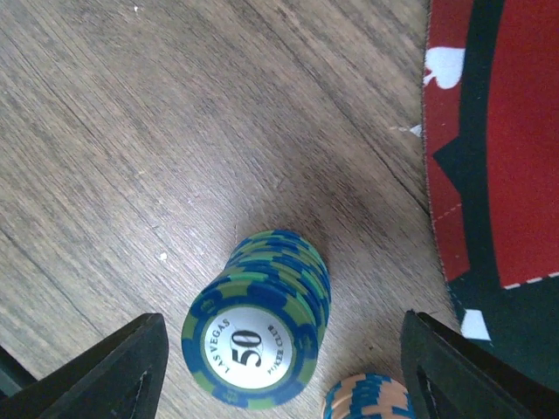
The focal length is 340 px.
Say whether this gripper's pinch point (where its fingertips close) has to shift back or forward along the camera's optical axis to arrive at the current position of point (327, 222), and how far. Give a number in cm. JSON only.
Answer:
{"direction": "forward", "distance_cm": 3.4}

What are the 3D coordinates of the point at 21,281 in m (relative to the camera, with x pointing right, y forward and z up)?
(-0.113, 0.149, -0.032)

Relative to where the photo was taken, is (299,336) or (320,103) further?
(320,103)

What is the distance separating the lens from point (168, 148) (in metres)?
0.13

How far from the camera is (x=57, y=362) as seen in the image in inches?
6.08

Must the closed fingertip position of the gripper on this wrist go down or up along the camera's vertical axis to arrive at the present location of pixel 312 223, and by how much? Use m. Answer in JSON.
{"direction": "up", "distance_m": 0.029}

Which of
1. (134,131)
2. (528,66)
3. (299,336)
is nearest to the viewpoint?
(299,336)

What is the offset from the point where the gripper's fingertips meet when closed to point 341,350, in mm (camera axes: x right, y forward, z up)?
(24, 42, -23)

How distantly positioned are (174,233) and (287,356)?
7.3 centimetres

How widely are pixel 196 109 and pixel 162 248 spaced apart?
0.187 feet

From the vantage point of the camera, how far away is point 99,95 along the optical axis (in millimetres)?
131

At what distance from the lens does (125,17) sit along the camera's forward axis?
0.409ft

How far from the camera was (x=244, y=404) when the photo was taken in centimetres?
9.2

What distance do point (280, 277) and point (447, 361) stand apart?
4.4cm

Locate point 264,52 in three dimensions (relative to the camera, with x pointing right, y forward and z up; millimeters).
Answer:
(-5, 121, 56)

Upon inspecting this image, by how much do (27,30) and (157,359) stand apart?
13.2 cm

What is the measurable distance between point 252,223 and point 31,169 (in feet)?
0.31

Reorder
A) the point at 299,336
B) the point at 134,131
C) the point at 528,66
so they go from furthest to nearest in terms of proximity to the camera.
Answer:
the point at 134,131
the point at 528,66
the point at 299,336

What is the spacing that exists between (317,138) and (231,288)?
0.213ft

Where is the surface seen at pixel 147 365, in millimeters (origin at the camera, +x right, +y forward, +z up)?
(-32, 82, -38)

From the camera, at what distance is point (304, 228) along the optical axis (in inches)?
5.15

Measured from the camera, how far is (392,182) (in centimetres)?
12.4

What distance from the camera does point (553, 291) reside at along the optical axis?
0.399ft

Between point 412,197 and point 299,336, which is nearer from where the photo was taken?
point 299,336

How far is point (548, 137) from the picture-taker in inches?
4.46

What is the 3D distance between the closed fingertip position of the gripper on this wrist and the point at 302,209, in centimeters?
4.9

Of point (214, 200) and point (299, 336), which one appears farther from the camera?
point (214, 200)
